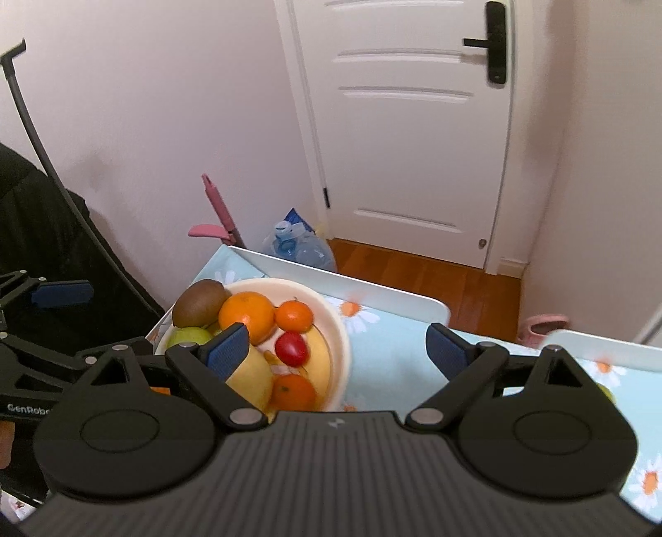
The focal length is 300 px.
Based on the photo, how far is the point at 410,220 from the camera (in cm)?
131.7

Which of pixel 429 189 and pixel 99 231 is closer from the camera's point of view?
pixel 99 231

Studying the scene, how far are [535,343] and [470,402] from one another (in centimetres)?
65.9

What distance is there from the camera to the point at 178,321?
0.902 ft

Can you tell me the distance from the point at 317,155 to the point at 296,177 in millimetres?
133

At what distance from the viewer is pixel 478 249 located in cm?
124.1

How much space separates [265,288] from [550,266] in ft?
2.95

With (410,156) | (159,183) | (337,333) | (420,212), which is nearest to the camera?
(337,333)

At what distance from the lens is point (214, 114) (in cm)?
81.3

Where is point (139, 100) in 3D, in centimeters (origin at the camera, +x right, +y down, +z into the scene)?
(-48.0, -37.7, 57.7)

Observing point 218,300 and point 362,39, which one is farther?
point 362,39

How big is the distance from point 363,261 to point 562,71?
46.26 inches

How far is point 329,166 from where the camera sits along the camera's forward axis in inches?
51.58

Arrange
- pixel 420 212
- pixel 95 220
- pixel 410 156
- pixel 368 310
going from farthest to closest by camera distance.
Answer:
pixel 420 212, pixel 410 156, pixel 95 220, pixel 368 310

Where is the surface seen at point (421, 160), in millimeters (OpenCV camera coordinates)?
(328, -353, 1098)

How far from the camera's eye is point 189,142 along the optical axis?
2.507 feet

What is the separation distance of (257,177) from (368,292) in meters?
0.88

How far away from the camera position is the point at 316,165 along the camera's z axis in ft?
4.37

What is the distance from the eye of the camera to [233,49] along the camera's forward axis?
78.7 cm

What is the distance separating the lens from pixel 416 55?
83.5cm

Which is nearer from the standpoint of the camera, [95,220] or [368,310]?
[368,310]

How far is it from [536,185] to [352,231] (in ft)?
2.91

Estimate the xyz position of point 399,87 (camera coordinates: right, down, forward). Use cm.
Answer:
(22.4, -57.6, 94.3)
